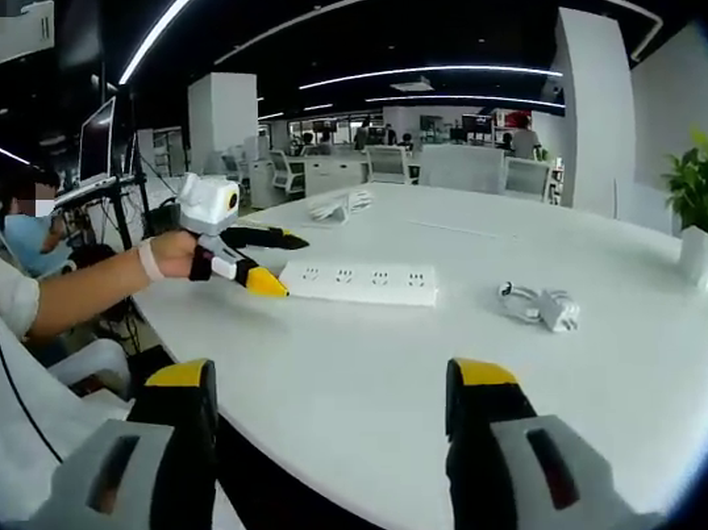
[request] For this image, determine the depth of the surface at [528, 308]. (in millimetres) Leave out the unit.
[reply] 312
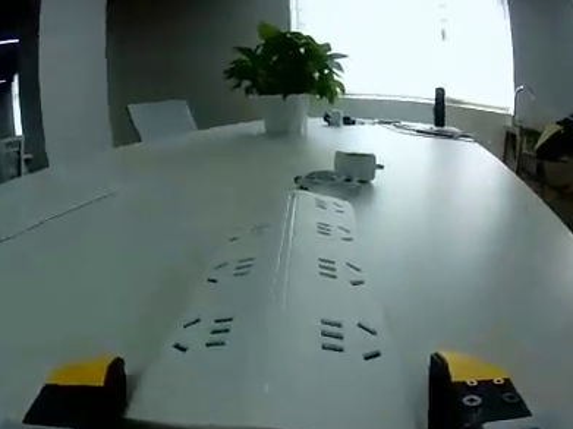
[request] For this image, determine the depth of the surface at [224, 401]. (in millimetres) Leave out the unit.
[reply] 75
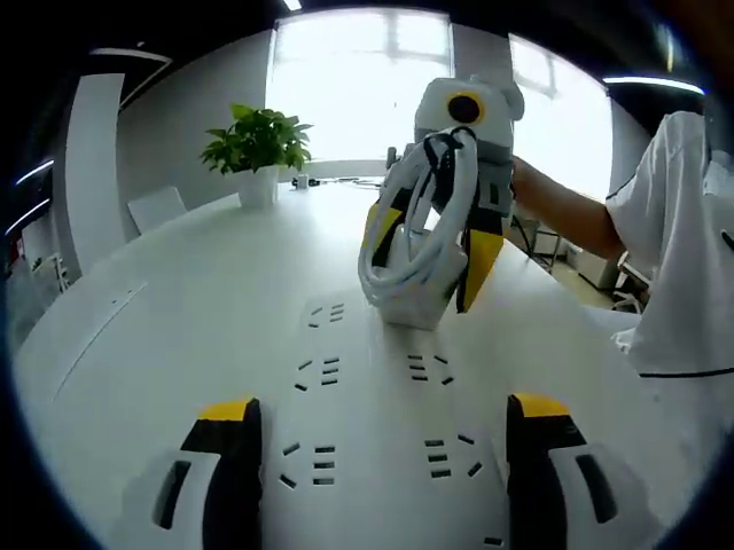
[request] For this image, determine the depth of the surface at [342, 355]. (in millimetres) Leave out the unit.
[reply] 128
